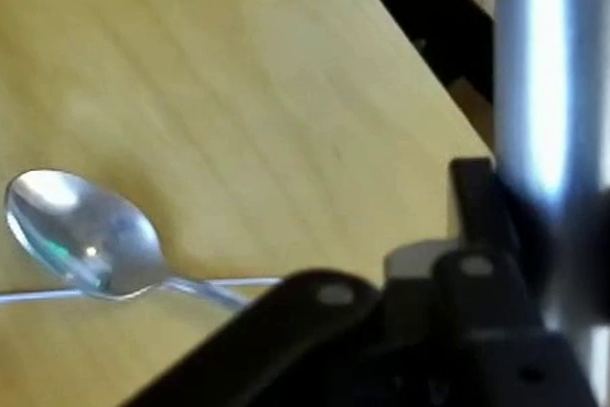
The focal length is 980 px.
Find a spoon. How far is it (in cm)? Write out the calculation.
Pixel: (90, 235)
Opposite edges: (92, 296), (145, 215)
Span in pixels = √((145 - 92)² + (296 - 215)²) = 97 px
Physical span ≈ 3.7 cm
Depth = focal length · physical span / span in pixels = 980 · 3.7 / 97 = 37.4 cm
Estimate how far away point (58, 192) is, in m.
0.355
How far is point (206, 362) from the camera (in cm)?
10.7
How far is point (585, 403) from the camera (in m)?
0.093
